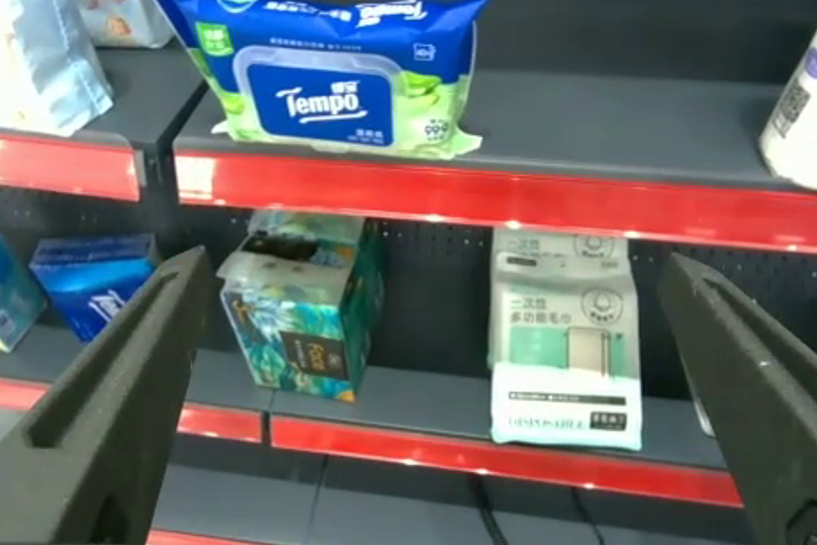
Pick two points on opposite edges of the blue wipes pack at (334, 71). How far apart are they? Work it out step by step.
Physical span ~ 17.5 cm
Endpoints: (197, 67), (471, 76)
Span in pixels = sqrt((471 - 197)**2 + (76 - 67)**2) = 274 px
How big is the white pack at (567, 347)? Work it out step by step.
Physical span ~ 22.2 cm
Endpoints: (563, 445), (571, 258)
Span in pixels = sqrt((571 - 563)**2 + (445 - 258)**2) = 187 px
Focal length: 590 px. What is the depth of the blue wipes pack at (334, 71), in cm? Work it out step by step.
Distance from the camera = focal length * physical span / span in pixels = 590 * 17.5 / 274 = 37.7 cm
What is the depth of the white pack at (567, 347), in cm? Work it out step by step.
Distance from the camera = focal length * physical span / span in pixels = 590 * 22.2 / 187 = 70.0 cm
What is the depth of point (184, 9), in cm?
34.5
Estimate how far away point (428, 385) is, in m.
0.72
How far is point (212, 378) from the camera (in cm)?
72.1
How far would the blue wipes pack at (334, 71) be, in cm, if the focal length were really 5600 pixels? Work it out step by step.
Distance from the camera = focal length * physical span / span in pixels = 5600 * 17.5 / 274 = 357.7 cm
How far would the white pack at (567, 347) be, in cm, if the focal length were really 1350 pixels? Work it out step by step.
Distance from the camera = focal length * physical span / span in pixels = 1350 * 22.2 / 187 = 160.3 cm
